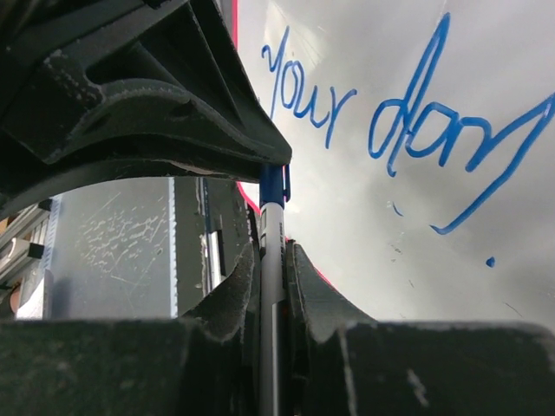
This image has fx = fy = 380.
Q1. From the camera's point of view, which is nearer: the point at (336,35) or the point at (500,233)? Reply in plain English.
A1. The point at (500,233).

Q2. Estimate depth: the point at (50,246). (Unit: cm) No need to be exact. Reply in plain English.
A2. It's 70 cm away.

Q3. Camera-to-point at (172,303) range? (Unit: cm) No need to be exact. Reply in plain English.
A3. Its depth is about 42 cm.

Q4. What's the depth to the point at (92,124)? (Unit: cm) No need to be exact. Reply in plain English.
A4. I'd estimate 8 cm.

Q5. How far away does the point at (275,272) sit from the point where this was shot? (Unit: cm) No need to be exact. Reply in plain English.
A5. The point at (275,272) sits about 11 cm away.

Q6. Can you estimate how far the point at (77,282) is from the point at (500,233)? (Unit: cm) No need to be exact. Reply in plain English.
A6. It's about 60 cm.

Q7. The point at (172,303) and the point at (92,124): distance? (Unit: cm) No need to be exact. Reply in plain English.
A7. 37 cm or so.

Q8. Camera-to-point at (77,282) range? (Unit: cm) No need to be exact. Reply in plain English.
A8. The camera is 58 cm from the point at (77,282).

